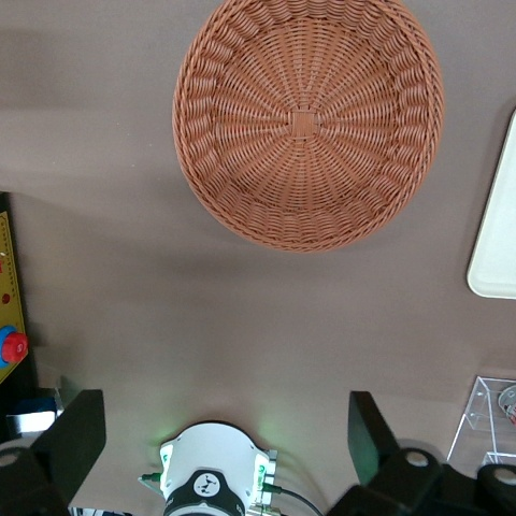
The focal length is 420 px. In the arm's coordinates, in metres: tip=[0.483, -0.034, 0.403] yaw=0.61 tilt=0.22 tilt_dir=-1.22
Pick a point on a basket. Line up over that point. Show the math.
Basket: pixel (309, 101)
Where the gripper would land: (267, 190)
Gap right in the picture ≈ 0.048 m
Gap up in the picture ≈ 0.105 m
Picture right, in the arm's axes = (cos(yaw), sin(yaw)) = (cos(0.61), sin(0.61)) = (0.820, 0.573)
Picture up, in the arm's axes = (-sin(yaw), cos(yaw)) = (-0.573, 0.820)
Move = gap right · picture right + gap up · picture up = 0.048 · (0.820, 0.573) + 0.105 · (-0.573, 0.820) = (-0.021, 0.114) m
New position = tip + move = (0.483, -0.034) + (-0.021, 0.114) = (0.462, 0.080) m
Distance to move = √((-0.021)² + 0.114²) = 0.116 m
Lined up already (within 0.02 m)? 0.116 ≥ 0.02, so no
